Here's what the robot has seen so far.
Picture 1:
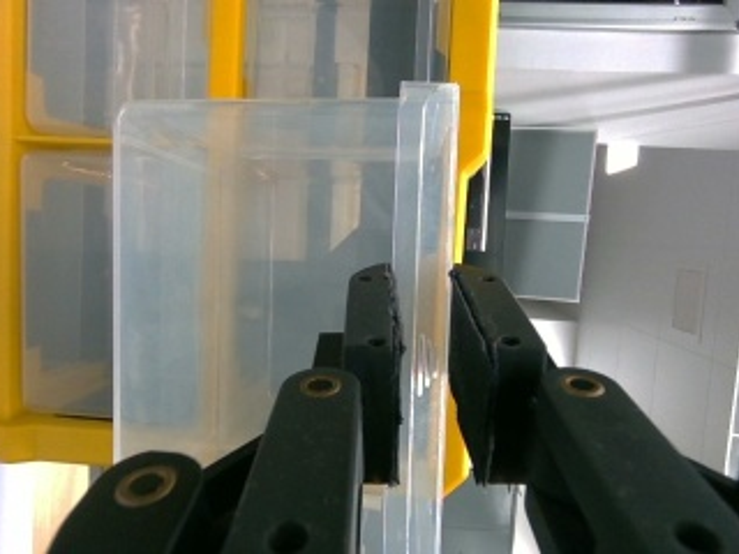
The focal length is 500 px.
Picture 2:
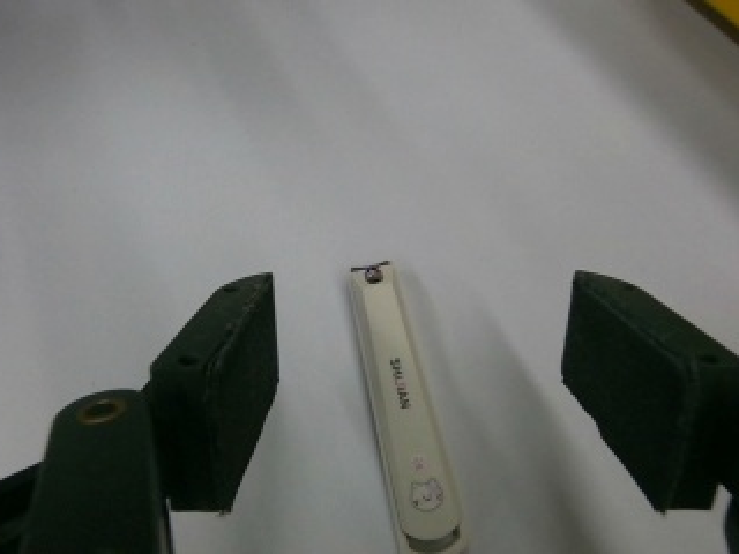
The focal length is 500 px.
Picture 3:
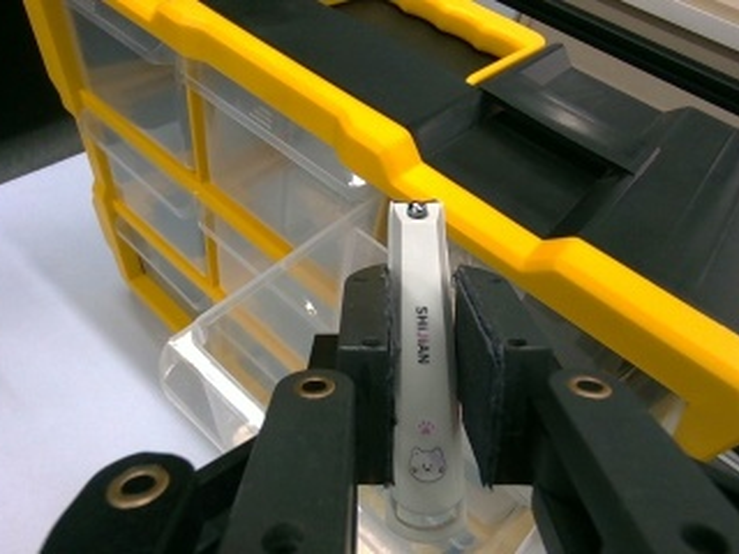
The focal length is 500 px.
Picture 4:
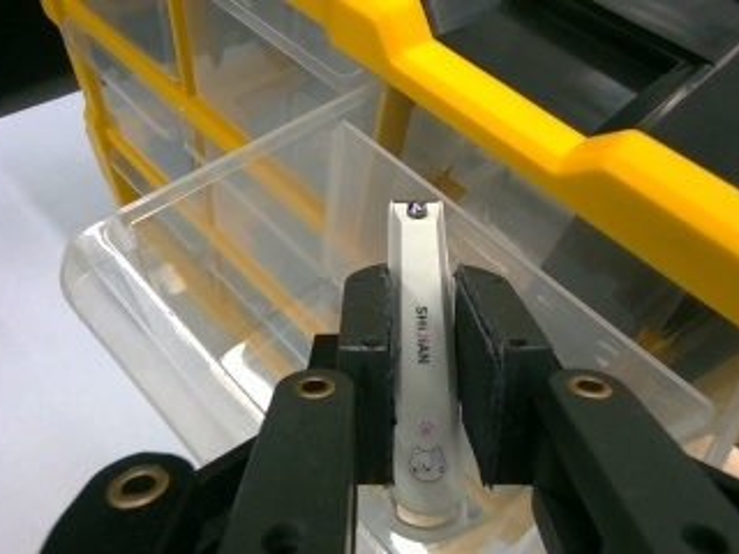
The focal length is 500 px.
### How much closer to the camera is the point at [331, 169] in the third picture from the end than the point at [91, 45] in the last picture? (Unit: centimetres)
13.5 centimeters.

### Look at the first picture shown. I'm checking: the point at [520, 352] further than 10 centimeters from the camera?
No.

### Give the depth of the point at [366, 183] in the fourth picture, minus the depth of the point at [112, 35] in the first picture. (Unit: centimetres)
-6.4 centimeters.

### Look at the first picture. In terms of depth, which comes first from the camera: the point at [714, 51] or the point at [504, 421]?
The point at [504, 421].

